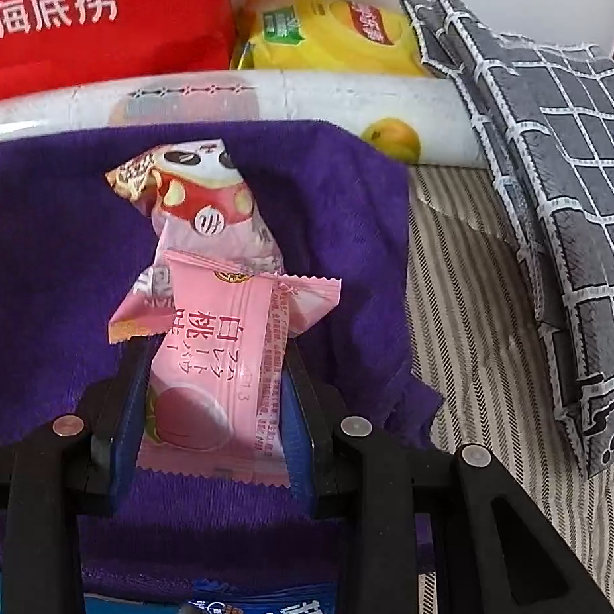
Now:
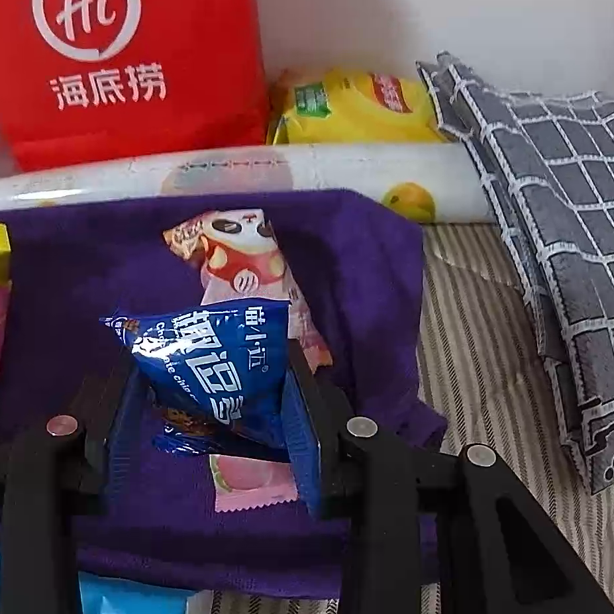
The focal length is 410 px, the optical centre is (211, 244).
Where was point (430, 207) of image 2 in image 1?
[415, 146]
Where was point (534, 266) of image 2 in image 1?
[532, 221]
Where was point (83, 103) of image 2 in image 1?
[25, 29]
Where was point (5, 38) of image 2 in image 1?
out of view
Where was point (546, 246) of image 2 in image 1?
[549, 199]
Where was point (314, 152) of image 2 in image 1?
[285, 78]
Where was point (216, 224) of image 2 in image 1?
[169, 156]
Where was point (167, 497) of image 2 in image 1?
hidden
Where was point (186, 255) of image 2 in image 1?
[133, 196]
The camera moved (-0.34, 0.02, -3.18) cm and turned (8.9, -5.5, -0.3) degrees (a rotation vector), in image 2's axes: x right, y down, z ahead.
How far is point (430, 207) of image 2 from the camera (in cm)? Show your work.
Match in image 1: (415, 146)
Lens distortion: too large to triangulate
Depth: about 23.6 cm
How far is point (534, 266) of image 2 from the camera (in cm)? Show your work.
Match in image 1: (532, 221)
Lens distortion: too large to triangulate
Depth: about 17.5 cm
